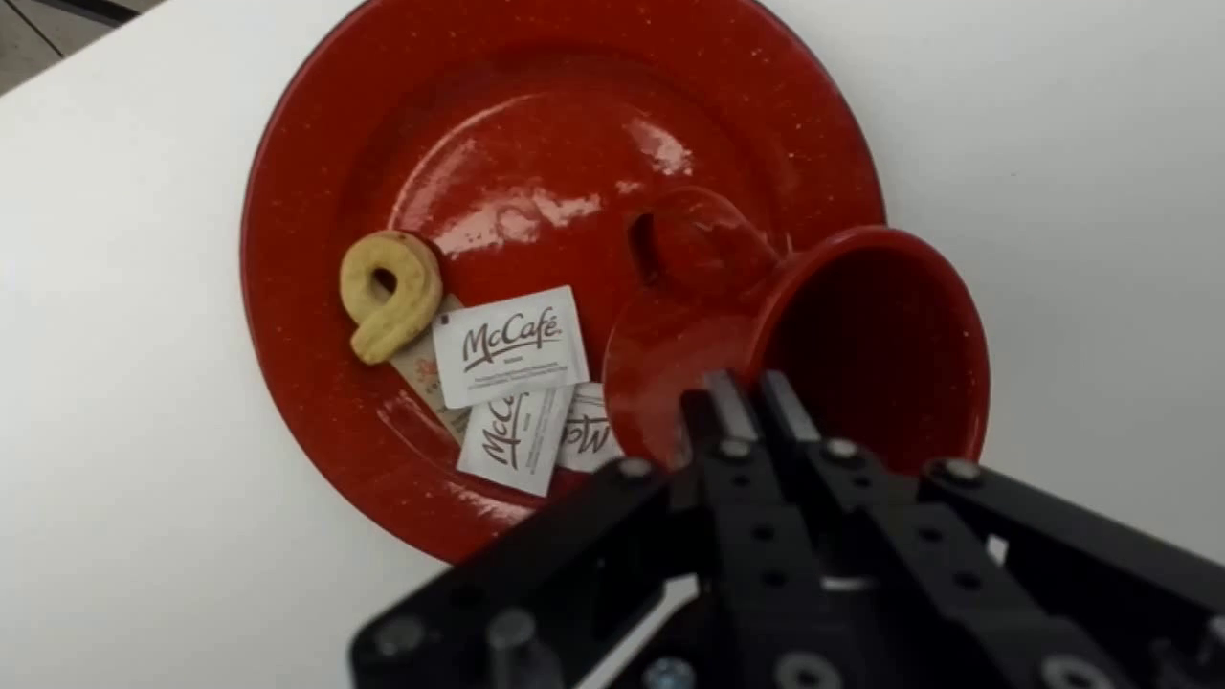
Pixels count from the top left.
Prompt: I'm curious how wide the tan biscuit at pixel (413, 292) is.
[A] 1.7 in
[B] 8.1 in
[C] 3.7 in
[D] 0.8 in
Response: A

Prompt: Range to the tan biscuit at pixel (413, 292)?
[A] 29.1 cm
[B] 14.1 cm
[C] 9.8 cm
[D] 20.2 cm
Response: A

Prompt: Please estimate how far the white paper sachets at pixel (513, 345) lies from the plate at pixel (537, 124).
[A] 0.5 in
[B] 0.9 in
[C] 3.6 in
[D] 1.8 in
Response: C

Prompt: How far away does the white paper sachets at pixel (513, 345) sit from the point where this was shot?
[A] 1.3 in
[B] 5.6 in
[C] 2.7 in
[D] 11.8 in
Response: D

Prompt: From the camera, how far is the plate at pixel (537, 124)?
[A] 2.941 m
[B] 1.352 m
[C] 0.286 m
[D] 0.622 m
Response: C

